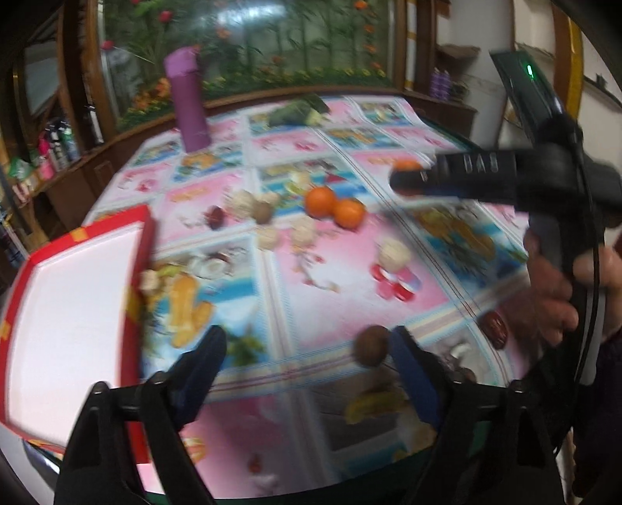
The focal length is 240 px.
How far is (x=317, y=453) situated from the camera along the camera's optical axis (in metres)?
0.10

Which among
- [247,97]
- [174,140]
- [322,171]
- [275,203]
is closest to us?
[275,203]

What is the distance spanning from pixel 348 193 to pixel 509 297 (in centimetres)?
20.7

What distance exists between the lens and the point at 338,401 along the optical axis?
12.3 cm

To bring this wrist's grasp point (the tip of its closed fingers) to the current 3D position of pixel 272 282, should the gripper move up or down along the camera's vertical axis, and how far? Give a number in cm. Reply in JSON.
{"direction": "up", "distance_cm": 2.0}

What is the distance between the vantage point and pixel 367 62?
3.441ft

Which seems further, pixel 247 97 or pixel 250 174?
pixel 247 97

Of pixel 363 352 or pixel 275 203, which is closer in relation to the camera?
pixel 363 352

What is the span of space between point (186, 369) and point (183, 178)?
0.34 metres

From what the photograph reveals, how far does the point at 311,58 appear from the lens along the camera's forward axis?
39.54 inches

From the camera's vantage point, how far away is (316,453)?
0.10 meters

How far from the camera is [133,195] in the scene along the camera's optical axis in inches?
12.14

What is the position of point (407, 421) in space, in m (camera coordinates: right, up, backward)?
(0.058, -0.093, -0.109)

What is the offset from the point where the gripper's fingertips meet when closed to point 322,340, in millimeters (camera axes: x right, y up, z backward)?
(9, -16, -21)

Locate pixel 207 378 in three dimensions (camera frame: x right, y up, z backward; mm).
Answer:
(-39, -44, -79)

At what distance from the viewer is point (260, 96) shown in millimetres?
1037

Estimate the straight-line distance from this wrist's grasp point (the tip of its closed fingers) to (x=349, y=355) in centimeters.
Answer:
3.7

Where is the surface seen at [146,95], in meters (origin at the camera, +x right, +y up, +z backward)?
(-0.914, 0.947, -0.863)

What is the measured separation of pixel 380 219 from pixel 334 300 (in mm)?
109

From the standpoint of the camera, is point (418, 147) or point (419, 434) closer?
point (419, 434)

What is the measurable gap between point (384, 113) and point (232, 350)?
641 millimetres

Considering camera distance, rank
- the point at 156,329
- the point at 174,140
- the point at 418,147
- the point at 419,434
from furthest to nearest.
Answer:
the point at 174,140 → the point at 418,147 → the point at 156,329 → the point at 419,434

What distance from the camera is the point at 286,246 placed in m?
0.21

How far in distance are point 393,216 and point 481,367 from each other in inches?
6.64

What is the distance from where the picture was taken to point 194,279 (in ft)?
0.62

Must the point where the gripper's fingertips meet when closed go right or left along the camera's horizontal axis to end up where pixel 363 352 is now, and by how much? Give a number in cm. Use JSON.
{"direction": "right", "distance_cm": 3.4}
